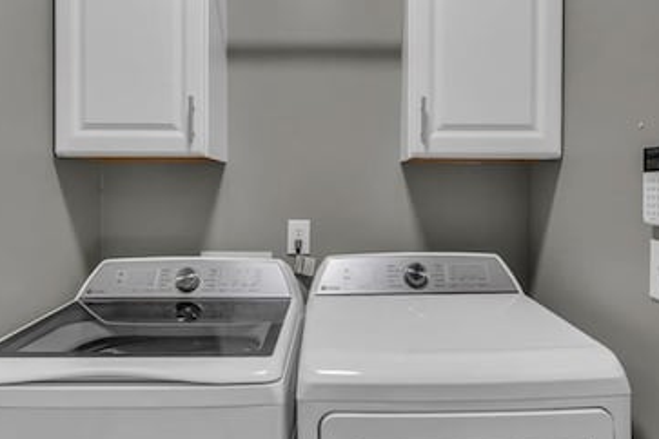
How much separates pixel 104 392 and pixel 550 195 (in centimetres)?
140

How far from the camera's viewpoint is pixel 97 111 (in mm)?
1809

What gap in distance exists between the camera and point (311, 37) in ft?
7.07

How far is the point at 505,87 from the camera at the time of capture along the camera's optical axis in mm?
1777

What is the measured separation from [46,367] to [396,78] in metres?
1.47

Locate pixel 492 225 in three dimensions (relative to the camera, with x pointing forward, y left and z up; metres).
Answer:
(2.18, -0.59, -0.02)

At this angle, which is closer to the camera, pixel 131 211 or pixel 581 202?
pixel 581 202

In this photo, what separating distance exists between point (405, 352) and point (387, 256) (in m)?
0.73

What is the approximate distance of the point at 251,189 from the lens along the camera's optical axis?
217 cm

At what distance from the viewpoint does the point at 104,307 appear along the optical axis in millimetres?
1791

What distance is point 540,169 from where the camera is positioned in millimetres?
2032

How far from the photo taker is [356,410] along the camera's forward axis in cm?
118

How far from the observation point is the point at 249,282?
1881 mm

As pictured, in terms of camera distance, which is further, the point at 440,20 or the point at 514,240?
the point at 514,240

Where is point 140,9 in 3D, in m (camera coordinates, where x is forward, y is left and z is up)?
(1.78, 0.56, 0.62)

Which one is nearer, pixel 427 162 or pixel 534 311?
pixel 534 311

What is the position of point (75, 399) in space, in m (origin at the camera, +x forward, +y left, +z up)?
(1.16, 0.48, -0.34)

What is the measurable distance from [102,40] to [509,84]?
47.7 inches

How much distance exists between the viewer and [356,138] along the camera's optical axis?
2.16 metres

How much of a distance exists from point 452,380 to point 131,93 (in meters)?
1.24

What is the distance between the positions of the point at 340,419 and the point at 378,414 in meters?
0.07
